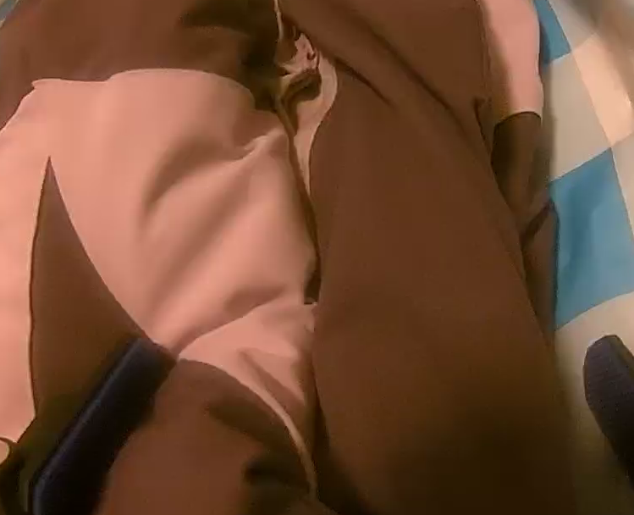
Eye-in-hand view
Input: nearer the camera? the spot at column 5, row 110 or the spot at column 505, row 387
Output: The spot at column 505, row 387 is the nearer one.
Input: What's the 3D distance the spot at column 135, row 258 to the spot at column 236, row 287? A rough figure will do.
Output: Somewhere around 24 mm.
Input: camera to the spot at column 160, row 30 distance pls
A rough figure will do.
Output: Around 127 mm.
